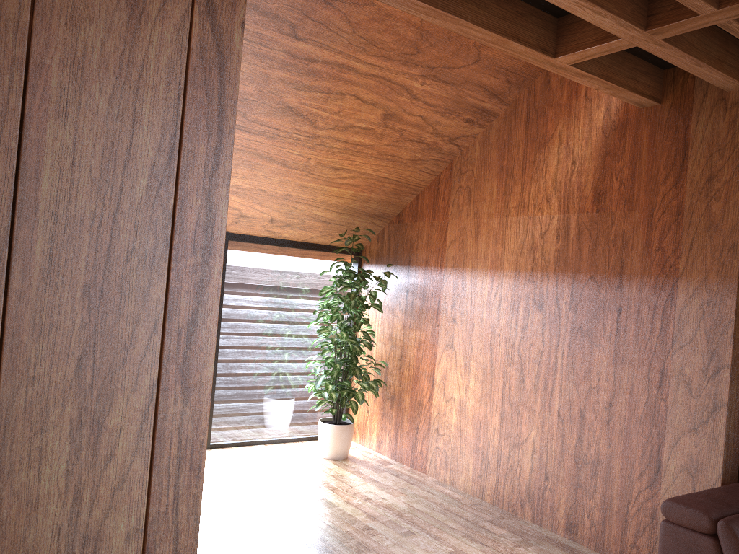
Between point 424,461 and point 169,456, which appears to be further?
point 424,461

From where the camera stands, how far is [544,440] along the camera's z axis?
3.61 metres

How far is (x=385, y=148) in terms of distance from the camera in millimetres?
4140

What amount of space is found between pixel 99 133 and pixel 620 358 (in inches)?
109

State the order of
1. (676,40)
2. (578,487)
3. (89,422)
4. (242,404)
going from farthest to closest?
(242,404), (578,487), (676,40), (89,422)

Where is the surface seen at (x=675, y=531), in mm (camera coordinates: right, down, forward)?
(1105, 938, 2395)

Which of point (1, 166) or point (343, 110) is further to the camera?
point (343, 110)

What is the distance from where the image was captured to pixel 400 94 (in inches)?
146

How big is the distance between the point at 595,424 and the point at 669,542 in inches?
38.3

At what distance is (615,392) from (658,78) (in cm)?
159

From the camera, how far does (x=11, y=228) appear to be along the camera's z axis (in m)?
1.68

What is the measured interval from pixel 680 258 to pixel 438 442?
6.69 ft

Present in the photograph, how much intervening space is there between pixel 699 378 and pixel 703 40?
1.47 metres

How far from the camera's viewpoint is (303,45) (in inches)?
127

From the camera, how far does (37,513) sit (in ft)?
4.04

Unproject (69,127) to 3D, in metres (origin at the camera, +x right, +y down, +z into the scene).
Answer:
(-0.60, -0.30, 1.23)

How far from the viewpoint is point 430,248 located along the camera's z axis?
4.55 meters

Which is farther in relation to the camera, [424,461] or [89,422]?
[424,461]

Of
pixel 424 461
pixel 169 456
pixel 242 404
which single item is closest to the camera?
pixel 169 456

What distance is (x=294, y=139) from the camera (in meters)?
3.85

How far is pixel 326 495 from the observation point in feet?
12.4

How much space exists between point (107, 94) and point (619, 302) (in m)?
2.73

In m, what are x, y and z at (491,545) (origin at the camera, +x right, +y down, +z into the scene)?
(0.57, 1.35, 3.26)
